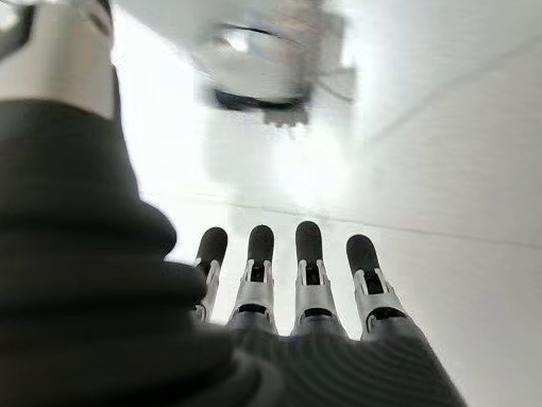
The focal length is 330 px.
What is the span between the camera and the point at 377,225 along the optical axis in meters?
0.662

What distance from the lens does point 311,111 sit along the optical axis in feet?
2.015

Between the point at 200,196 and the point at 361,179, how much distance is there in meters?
0.315

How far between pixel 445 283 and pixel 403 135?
306 mm

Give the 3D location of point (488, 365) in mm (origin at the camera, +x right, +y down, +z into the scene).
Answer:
(438, 321, 721)

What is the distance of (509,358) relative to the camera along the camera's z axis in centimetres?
71.6

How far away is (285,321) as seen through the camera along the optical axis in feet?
2.294

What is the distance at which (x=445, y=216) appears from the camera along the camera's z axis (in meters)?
0.656

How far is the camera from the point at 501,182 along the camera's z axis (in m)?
0.641

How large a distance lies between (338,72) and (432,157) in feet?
0.788

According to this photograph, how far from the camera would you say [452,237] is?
26.20 inches

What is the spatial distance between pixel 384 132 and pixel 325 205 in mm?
178

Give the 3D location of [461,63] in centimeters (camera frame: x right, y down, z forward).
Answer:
(34.7, -25.6, 59.3)

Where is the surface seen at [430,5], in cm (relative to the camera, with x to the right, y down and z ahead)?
(28.4, -35.2, 57.1)

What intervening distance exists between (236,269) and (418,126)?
0.445m

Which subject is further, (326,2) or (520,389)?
(520,389)

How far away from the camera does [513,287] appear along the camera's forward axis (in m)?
0.685

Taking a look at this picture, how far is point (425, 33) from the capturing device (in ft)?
1.909

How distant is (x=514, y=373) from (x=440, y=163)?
1.507 ft
